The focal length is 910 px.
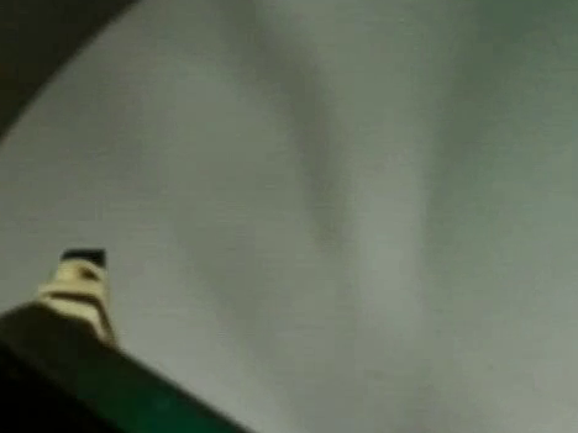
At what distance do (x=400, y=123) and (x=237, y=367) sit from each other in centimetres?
13.4

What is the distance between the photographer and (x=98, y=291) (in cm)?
13.7

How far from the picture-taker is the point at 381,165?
0.36 m

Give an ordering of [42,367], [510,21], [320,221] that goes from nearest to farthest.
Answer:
1. [42,367]
2. [510,21]
3. [320,221]

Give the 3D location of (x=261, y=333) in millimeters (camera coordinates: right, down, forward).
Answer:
(-13, 51, 399)

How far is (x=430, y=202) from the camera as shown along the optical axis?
351 mm

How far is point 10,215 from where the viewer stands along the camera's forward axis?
474 millimetres

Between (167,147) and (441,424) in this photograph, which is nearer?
(441,424)

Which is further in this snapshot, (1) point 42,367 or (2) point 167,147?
(2) point 167,147

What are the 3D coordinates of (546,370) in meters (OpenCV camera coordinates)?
(0.089, 0.054, 0.336)

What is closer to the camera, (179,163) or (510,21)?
(510,21)

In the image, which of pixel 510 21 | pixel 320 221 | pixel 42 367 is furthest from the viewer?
pixel 320 221

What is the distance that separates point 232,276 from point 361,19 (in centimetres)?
12.7

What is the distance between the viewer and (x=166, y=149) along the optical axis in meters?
0.41

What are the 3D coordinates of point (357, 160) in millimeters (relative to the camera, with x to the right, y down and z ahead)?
(26, -22, 364)

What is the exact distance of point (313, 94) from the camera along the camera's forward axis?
37.0 cm

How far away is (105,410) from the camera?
9.7cm

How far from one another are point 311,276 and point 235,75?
0.09m

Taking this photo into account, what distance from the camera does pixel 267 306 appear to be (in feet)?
1.30

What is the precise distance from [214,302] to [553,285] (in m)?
0.15

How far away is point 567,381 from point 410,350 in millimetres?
58

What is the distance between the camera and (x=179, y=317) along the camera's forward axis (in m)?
0.42

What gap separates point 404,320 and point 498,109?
89mm
